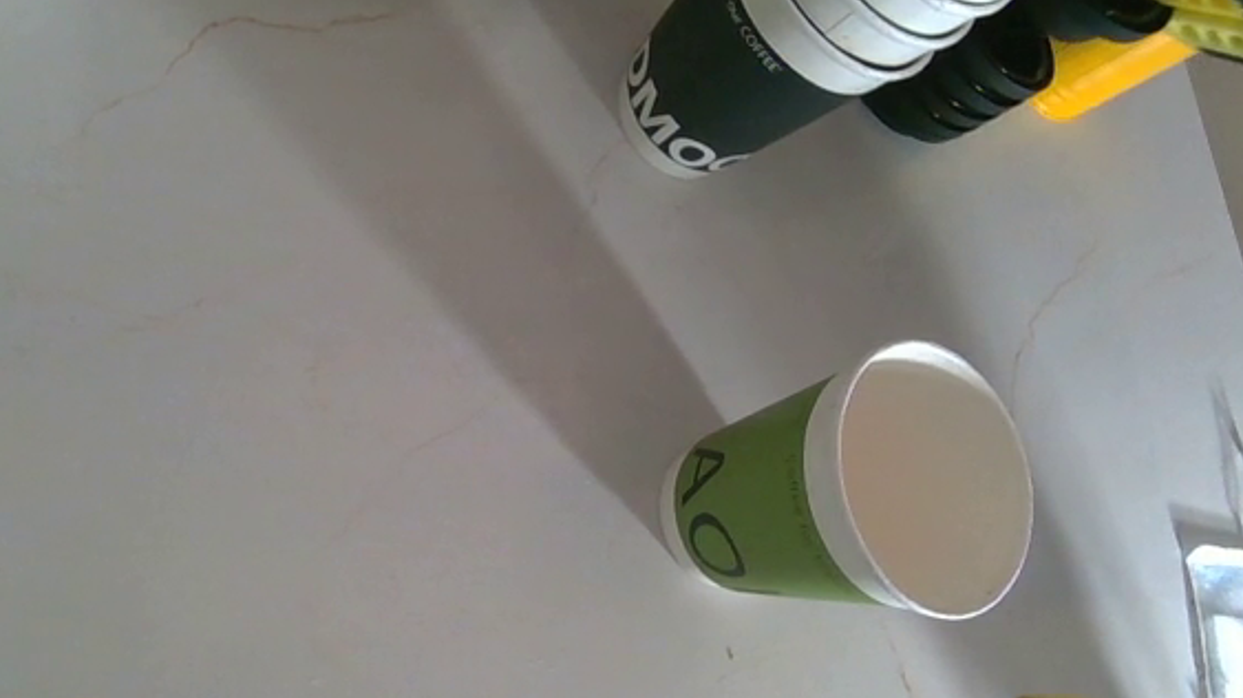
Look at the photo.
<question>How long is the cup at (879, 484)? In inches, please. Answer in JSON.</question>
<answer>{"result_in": 4.5}</answer>
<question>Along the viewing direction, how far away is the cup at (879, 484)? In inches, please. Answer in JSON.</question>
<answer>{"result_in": 10.3}</answer>
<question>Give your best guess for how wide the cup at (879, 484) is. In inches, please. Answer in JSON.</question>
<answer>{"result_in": 3.1}</answer>
